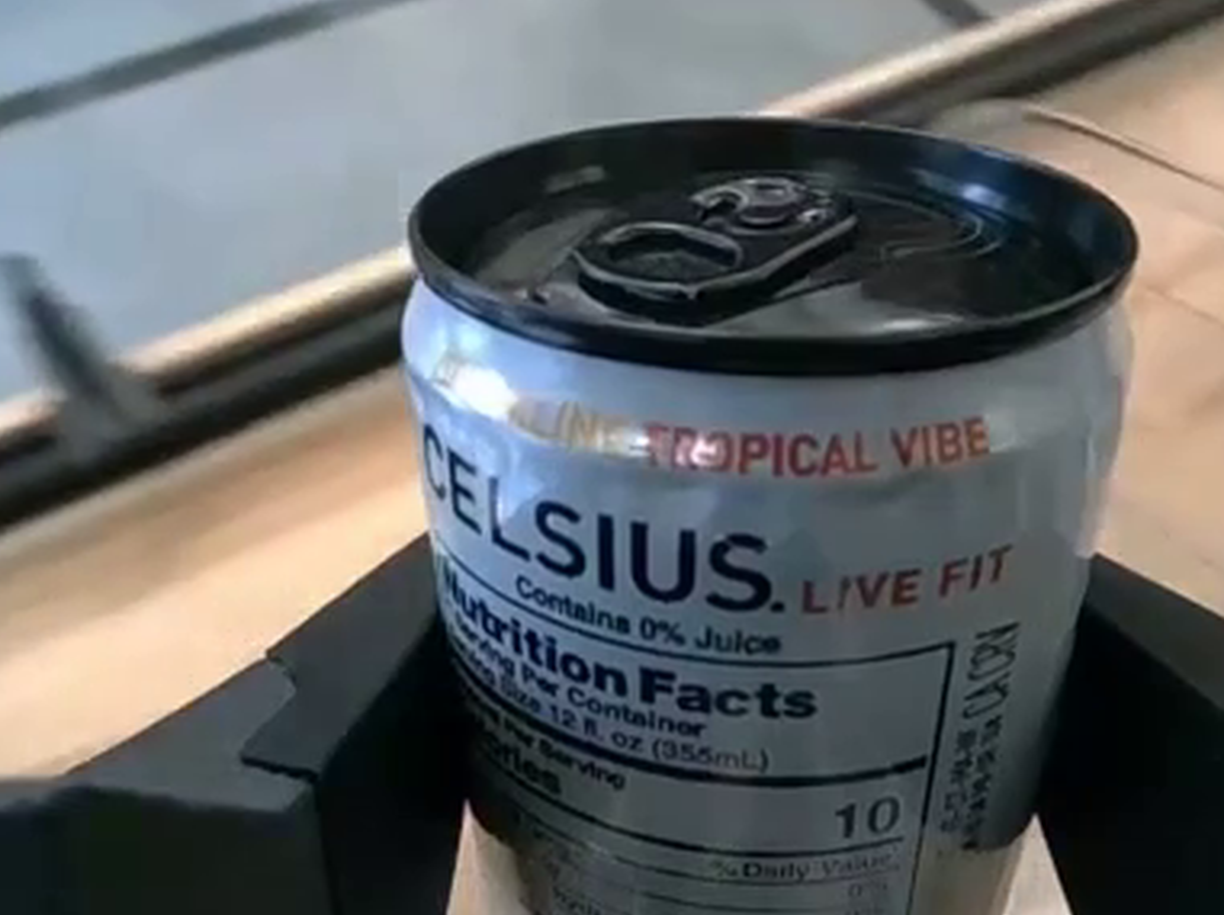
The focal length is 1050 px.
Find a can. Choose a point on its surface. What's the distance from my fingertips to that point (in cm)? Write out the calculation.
Where the fingertips would meet: pixel (758, 579), depth: about 11.0 cm
Can: pixel (679, 505), depth: about 6.2 cm
Ahead = object depth - fingertip depth = 6.2 - 11.0 = -4.8 cm
Right of the fingertips: about -0.9 cm
Down from the fingertips: about -1.3 cm
Distance = sqrt(ahead^2 + right^2 + down^2) = sqrt((-4.8)^2 + (-0.9)^2 + (-1.3)^2) = 5.1 cm
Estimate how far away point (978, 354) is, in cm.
6.1
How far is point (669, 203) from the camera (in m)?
0.088
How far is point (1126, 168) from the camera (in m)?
0.395
